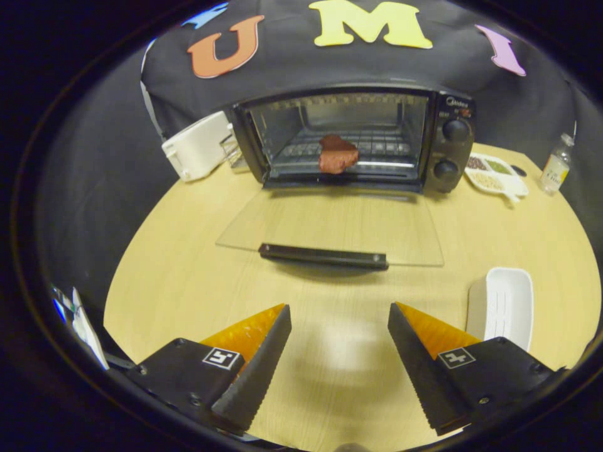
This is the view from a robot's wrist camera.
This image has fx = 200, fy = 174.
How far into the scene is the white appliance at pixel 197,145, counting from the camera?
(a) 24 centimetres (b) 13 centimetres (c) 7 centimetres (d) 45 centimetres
d
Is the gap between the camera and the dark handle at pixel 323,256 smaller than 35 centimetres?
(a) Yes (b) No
a
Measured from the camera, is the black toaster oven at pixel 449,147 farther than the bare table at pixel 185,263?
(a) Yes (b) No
b
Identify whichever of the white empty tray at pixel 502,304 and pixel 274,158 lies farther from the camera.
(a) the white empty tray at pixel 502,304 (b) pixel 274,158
b
